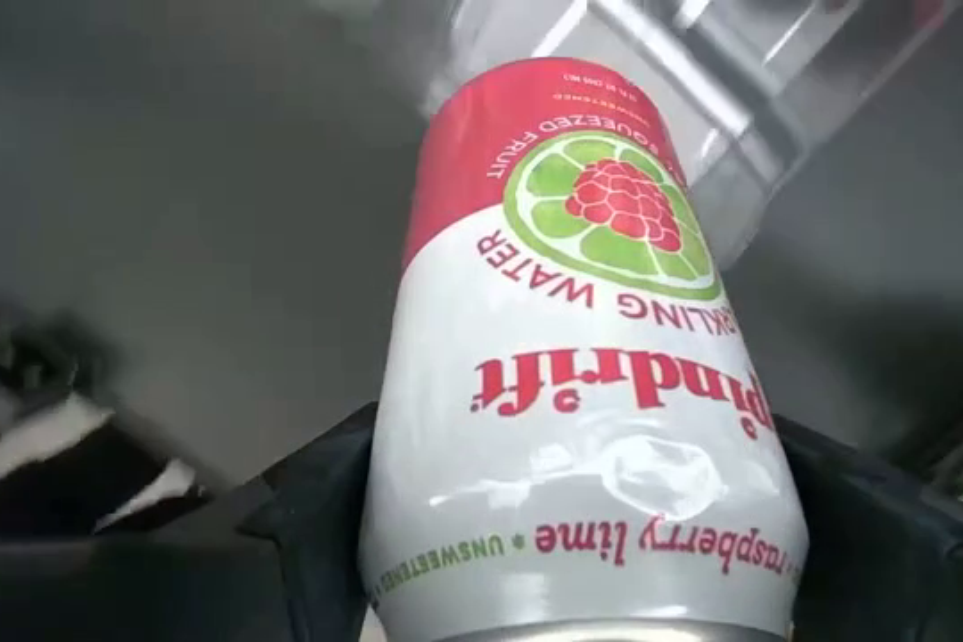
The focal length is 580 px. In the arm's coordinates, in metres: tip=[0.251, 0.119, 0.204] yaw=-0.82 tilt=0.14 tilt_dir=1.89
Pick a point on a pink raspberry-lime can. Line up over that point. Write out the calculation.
Pink raspberry-lime can: pixel (582, 377)
Going straight down, the gripper lands at: (572, 423)
Gap right in the image ≈ 0.001 m
Gap up in the image ≈ 0.023 m
Image right, in the arm's axes = (cos(yaw), sin(yaw)) = (cos(-0.82), sin(-0.82)) = (0.682, -0.731)
Image up, in the arm's axes = (-sin(yaw), cos(yaw)) = (0.731, 0.682)
Move = gap right · image right + gap up · image up = 0.001 · (0.682, -0.731) + 0.023 · (0.731, 0.682) = (0.017, 0.015) m
Goal = tip + move = (0.251, 0.119) + (0.017, 0.015) = (0.268, 0.134) m
Length of the move = √(0.017² + 0.015²) = 0.023 m
Lined up before the move (within 0.02 m)? 0.023 ≥ 0.02, so no
